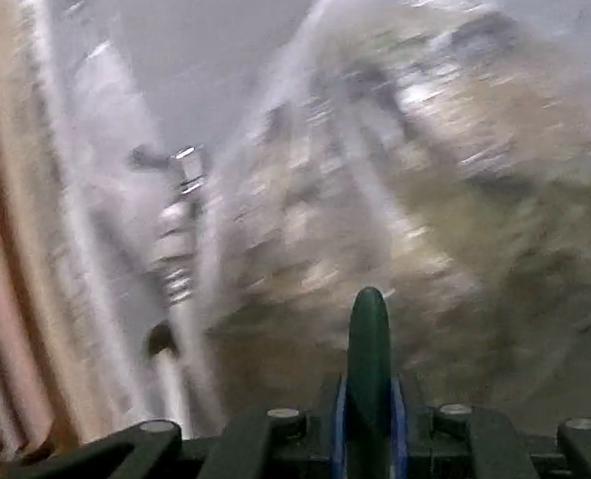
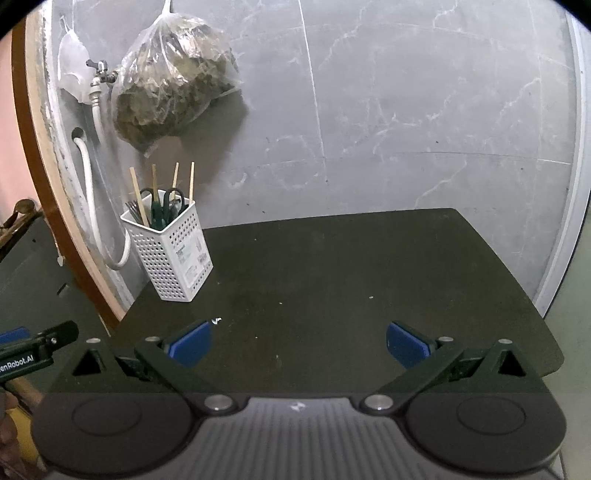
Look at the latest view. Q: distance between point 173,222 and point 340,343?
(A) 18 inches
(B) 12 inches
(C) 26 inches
B

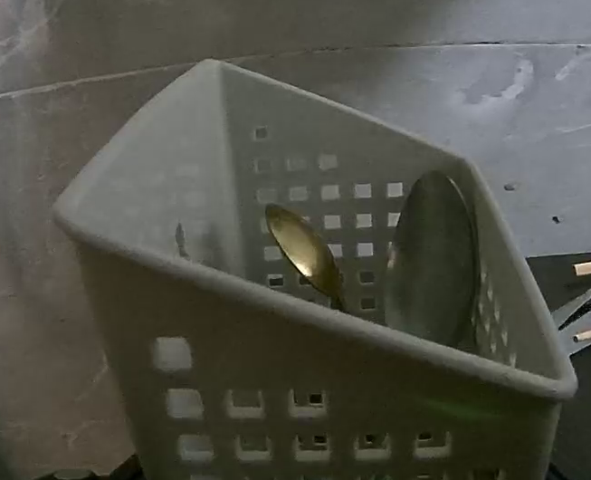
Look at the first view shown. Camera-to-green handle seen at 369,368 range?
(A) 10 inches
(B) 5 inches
B

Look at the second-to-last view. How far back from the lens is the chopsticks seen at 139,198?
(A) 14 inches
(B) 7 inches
A

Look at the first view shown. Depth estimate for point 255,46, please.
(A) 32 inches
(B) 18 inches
B

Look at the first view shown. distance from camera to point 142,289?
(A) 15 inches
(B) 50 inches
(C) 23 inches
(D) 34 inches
C

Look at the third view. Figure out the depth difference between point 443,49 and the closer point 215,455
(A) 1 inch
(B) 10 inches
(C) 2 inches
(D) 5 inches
B

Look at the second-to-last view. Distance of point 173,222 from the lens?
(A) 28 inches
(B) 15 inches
B

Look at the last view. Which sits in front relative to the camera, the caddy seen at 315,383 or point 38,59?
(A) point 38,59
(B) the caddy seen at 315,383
B

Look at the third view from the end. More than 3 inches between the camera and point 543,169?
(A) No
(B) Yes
B

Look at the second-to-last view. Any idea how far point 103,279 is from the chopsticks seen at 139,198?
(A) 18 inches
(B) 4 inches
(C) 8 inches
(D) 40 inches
A

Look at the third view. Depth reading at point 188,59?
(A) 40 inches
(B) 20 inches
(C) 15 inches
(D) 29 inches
C

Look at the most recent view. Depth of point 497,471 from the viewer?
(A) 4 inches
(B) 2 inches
A

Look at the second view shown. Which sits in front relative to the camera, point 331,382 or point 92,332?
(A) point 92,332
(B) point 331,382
B

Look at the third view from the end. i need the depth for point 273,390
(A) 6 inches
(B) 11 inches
B

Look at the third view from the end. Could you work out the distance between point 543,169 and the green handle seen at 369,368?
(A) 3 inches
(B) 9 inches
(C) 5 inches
C

